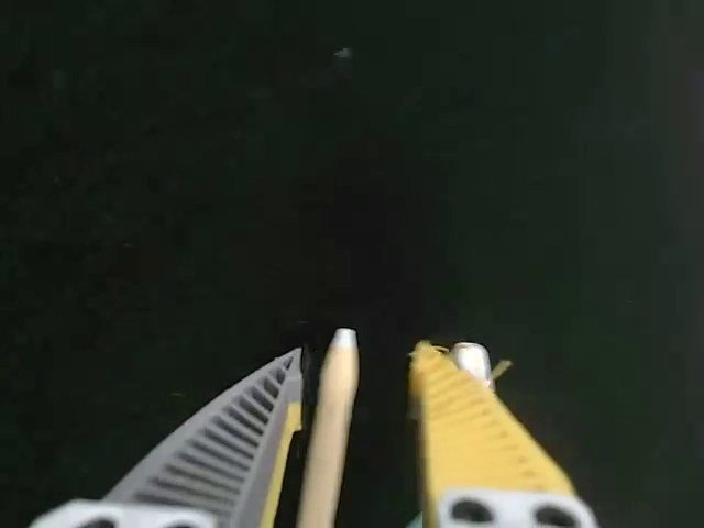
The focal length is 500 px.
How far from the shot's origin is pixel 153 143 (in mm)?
148

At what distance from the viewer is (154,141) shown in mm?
148

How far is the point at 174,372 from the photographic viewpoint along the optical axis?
158 mm

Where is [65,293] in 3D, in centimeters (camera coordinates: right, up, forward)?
(-7.7, -1.0, 14.1)

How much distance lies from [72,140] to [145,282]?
0.145ft

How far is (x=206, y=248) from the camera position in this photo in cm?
15.9

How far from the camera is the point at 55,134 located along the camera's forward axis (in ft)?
0.444

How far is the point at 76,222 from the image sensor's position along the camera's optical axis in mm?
140

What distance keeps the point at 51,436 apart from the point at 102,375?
0.82 inches

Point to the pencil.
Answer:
[331, 422]

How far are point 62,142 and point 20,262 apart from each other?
0.034 meters

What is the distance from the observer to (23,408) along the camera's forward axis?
13.8cm

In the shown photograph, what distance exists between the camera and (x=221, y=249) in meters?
0.161

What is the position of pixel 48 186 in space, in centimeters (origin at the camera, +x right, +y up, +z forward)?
(-7.9, 1.9, 13.6)
